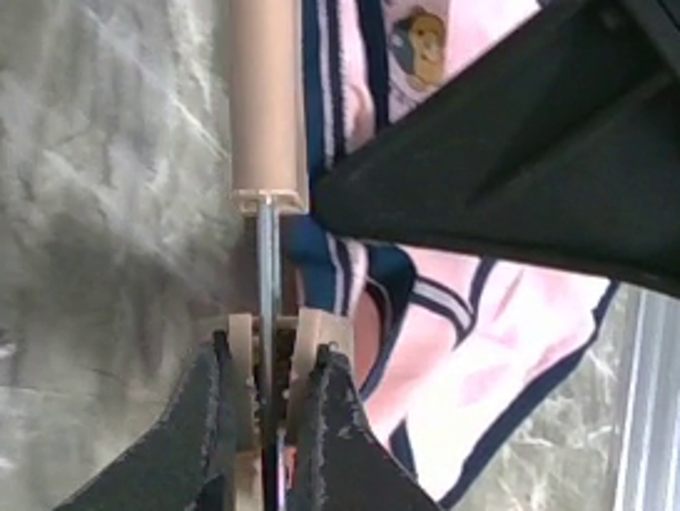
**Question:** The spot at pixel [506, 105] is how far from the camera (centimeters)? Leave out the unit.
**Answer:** 19.8

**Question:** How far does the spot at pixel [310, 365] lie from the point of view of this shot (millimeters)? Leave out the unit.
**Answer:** 134

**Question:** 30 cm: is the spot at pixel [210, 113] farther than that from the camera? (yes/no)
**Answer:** no

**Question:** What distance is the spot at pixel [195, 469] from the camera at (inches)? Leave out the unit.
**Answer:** 3.7

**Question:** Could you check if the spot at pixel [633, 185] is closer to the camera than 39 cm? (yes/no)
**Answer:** yes

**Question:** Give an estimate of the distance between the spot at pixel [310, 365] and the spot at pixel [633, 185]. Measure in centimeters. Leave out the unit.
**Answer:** 9.0

